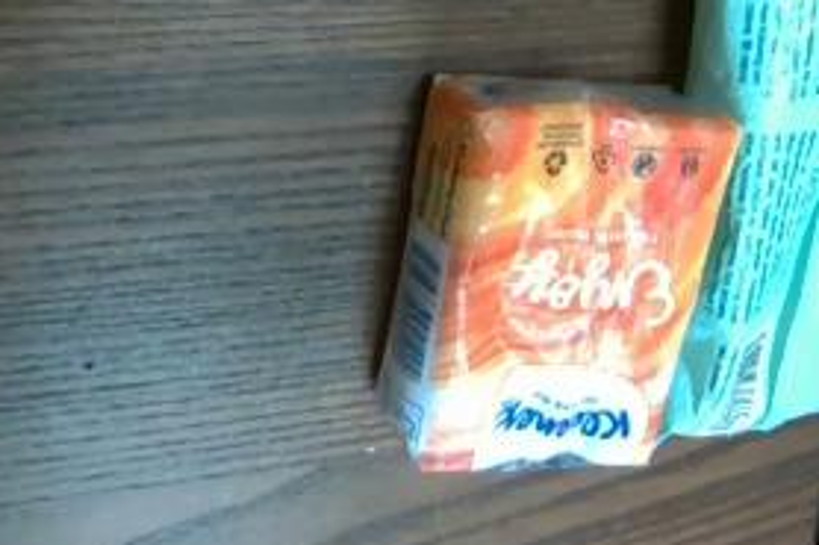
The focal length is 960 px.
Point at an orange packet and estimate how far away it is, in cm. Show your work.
Position in the image: (570, 169)
Endpoints: (404, 255), (694, 304)
Size in pixels = √((694 − 404)² + (304 − 255)²) = 294 px
True size ≈ 5.5 cm
Distance = focal length × true size ÷ size in pixels = 960 × 5.5 ÷ 294 = 18.0 cm
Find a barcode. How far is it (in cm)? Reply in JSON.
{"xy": [425, 266], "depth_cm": 17.8}
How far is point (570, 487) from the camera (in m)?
0.227
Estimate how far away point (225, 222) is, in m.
0.183
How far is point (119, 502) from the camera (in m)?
0.198
